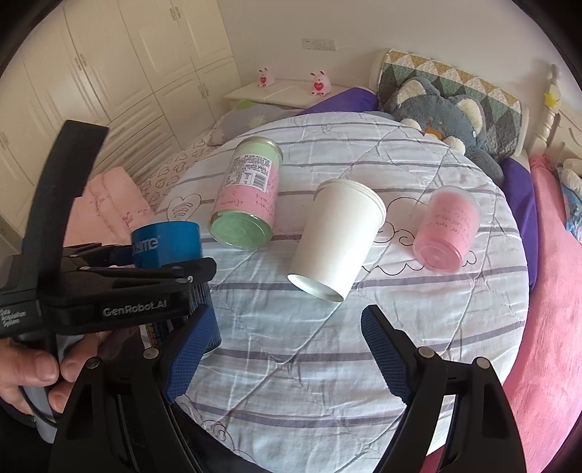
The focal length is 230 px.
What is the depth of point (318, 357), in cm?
17.3
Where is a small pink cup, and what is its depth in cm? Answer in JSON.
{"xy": [449, 225], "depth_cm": 16.0}
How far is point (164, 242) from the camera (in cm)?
14.7
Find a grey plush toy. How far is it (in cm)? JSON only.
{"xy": [455, 120], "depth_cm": 52.9}
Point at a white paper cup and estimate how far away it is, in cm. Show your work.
Pixel: (346, 217)
Endpoints: (304, 228), (368, 250)
Size in pixels = sqrt((368 - 304)**2 + (250 - 228)**2) = 68 px
True size ~ 5.8 cm
Depth = focal length * true size / size in pixels = 230 * 5.8 / 68 = 19.6 cm
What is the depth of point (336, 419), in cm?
14.0
